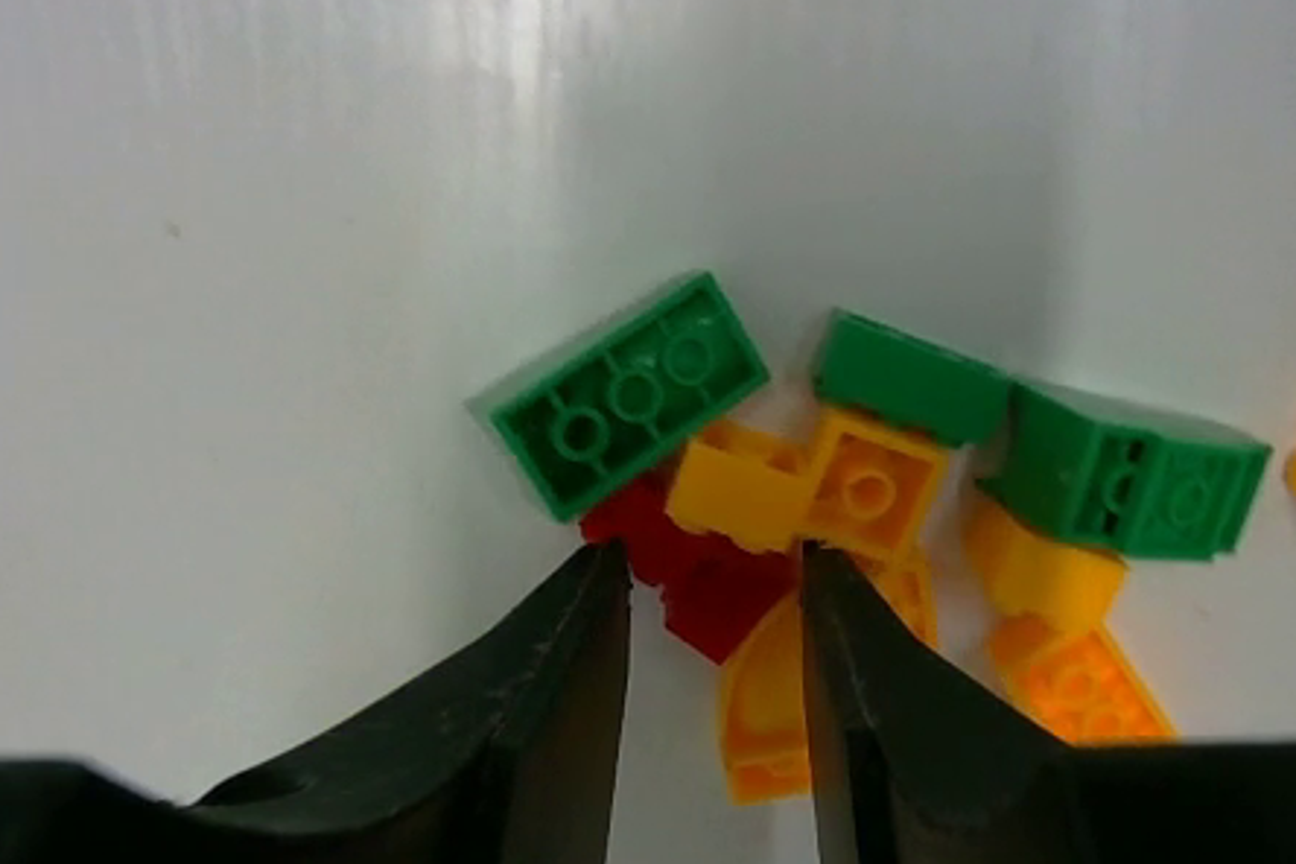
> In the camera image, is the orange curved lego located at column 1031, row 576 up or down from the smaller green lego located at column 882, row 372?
Down
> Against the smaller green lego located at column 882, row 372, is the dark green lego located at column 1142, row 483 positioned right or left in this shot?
Right
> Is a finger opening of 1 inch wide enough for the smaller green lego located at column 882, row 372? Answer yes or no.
Yes
